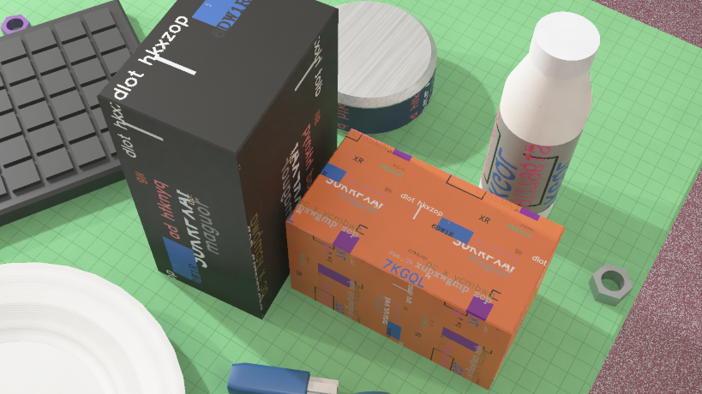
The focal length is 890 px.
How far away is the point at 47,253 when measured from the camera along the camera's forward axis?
0.497 metres

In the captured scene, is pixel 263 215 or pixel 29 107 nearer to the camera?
pixel 263 215

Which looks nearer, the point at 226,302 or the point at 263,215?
the point at 263,215

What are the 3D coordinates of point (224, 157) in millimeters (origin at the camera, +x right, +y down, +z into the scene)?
(-50, -16, 354)

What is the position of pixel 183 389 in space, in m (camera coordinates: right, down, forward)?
(-0.082, 0.094, 0.439)

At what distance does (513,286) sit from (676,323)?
88.2 cm

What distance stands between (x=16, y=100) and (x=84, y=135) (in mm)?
51

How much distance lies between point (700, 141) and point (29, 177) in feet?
1.311

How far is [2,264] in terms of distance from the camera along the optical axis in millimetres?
493

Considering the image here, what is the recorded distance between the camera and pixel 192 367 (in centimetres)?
46.3

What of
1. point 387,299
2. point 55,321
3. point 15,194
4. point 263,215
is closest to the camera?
point 263,215

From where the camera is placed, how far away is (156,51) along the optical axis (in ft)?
1.231

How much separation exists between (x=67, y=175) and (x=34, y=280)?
0.068 metres

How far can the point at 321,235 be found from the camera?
42.3cm

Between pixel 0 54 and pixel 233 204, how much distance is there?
25.3 cm

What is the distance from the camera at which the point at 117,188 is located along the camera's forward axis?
0.521m

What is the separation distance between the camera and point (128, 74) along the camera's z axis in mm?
368

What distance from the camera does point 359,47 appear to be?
53.7 cm

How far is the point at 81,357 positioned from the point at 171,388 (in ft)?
0.181

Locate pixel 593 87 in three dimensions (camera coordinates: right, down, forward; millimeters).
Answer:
(155, -70, 569)

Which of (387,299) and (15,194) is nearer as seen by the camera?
(387,299)

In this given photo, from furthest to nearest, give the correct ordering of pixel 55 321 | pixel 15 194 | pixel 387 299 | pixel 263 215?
pixel 15 194, pixel 55 321, pixel 387 299, pixel 263 215

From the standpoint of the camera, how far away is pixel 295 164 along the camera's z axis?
0.423 metres
